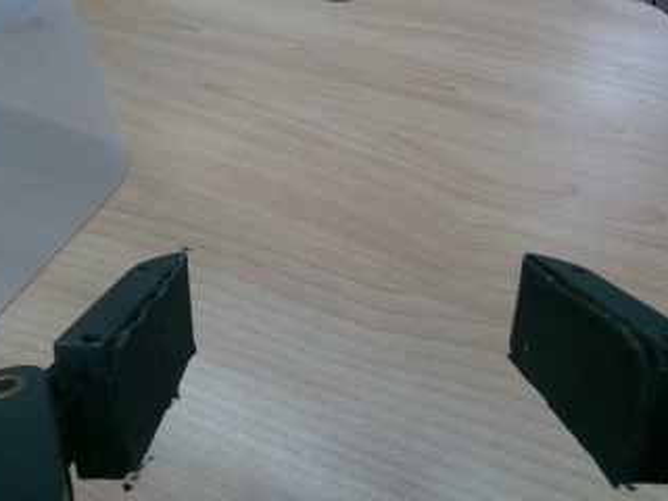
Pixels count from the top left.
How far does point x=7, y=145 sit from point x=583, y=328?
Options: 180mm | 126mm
180mm
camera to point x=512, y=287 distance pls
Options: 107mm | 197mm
197mm
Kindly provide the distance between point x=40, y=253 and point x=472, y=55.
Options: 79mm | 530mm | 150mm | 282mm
282mm
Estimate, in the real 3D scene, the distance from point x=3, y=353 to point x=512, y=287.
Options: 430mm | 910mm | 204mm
204mm
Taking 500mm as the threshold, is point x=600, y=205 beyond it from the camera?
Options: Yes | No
No
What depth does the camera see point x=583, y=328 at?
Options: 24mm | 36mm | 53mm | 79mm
79mm
